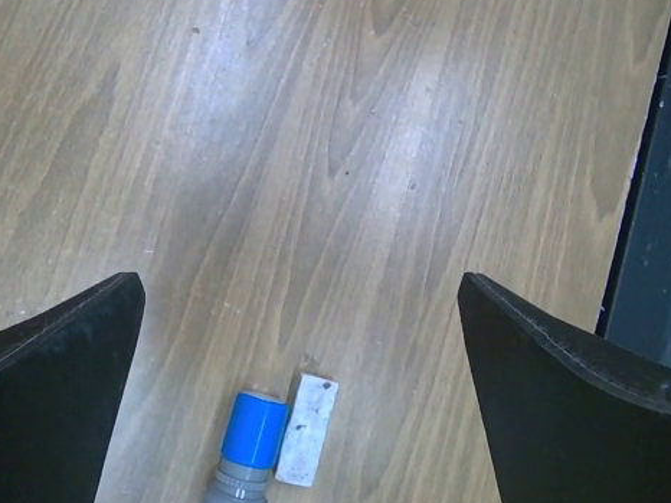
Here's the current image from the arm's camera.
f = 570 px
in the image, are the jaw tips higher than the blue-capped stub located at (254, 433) yes
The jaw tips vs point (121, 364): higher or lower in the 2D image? higher
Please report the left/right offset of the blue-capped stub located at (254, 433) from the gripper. 0.027 m to the left
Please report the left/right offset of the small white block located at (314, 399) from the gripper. 0.002 m to the right
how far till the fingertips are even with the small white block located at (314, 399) 0.033 m
